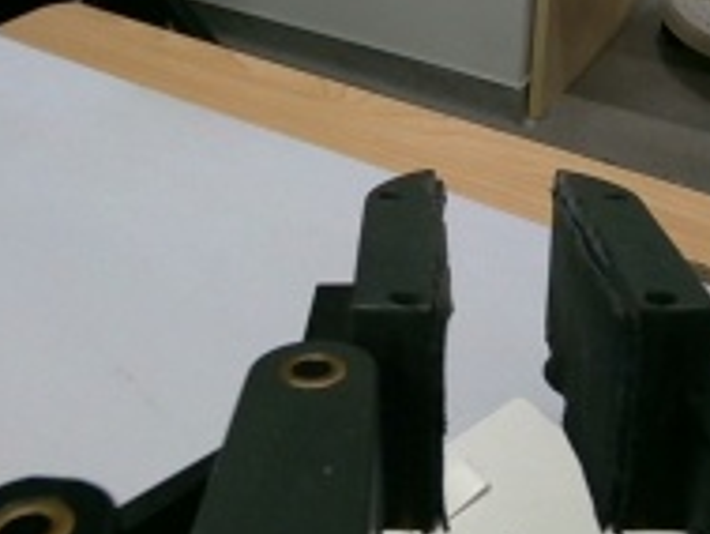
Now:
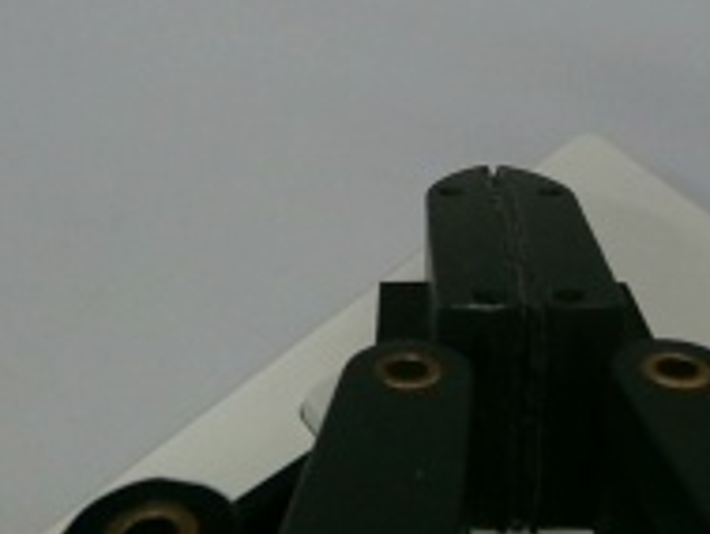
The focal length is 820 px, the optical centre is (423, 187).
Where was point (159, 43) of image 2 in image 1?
[293, 326]
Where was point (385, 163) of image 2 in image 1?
hidden
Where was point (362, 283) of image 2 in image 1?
hidden
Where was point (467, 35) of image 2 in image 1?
[463, 336]
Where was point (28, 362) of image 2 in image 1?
hidden
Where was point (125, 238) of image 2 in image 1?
hidden
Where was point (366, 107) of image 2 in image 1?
hidden
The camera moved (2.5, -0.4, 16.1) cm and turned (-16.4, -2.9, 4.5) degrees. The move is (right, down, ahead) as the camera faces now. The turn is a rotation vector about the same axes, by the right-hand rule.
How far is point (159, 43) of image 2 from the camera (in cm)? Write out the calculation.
Match in image 1: (293, 326)
Lens distortion: small
Without the rotation = (293, 326) rotated by (16.4, 2.9, -4.5) degrees = (338, 98)
Shift in x = 338 - 159 = 179 px
Pixels from centre = 338 - 423 = -85 px
Depth = (focal length * move right - pixels from centre * move ahead) / shift = (820 * 2.5 - (-85) * 16.1) / 179 = (2050 - (-1368.5)) / 179 = 3418.5 / 179 = 19.1 cm
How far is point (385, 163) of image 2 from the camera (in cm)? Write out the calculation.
Match in image 1: hidden, so can't triangulate
Depth by eye ≈ 16.2 cm
